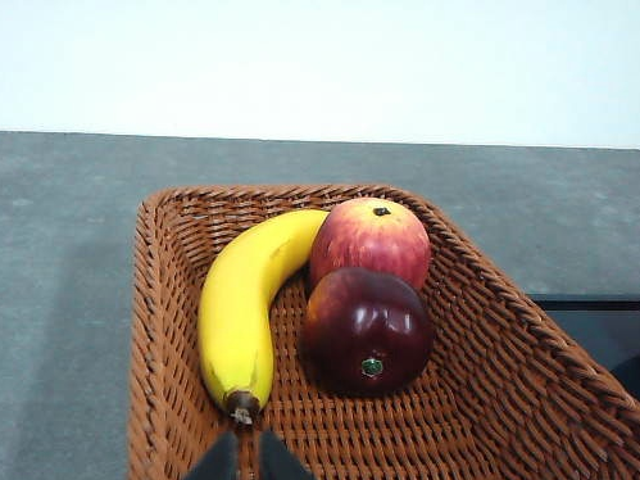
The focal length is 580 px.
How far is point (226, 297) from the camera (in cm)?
29.8
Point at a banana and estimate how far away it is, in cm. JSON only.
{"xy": [248, 272], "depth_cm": 32.1}
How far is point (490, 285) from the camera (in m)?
0.307
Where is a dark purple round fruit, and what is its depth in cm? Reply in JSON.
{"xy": [364, 345], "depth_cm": 27.5}
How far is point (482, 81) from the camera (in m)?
0.702
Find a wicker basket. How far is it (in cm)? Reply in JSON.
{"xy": [496, 471], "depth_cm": 26.4}
